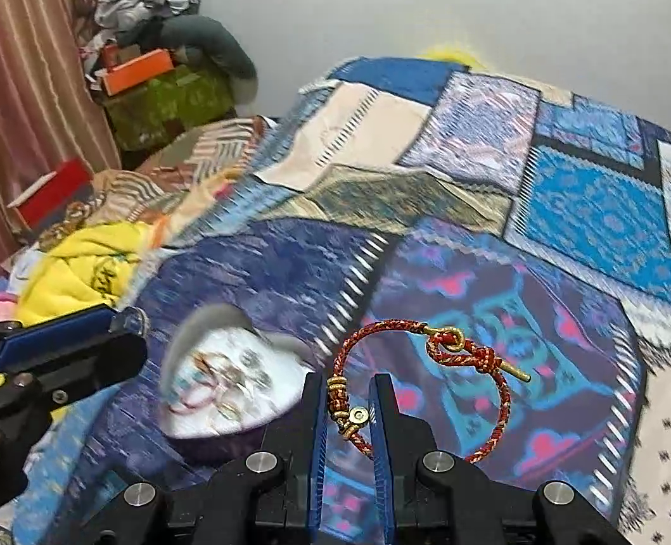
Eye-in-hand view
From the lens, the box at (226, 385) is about 22.0 centimeters away.
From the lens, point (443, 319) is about 24.6 centimeters away.
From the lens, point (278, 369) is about 23.0 centimeters away.
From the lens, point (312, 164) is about 53.8 centimeters away.
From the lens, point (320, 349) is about 25.8 centimeters away.
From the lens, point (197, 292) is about 31.0 centimeters away.
